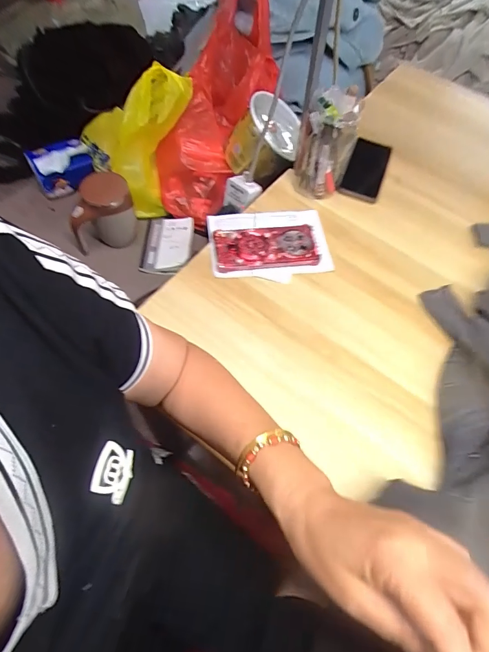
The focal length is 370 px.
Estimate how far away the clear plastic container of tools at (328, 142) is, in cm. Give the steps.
Edges: (352, 87), (318, 199)
Actual span ~ 19.5 cm
Span in the image = sqrt((352 - 318)**2 + (199 - 87)**2) = 117 px
Distance = focal length * actual span / span in the image = 370 * 19.5 / 117 = 61.7 cm
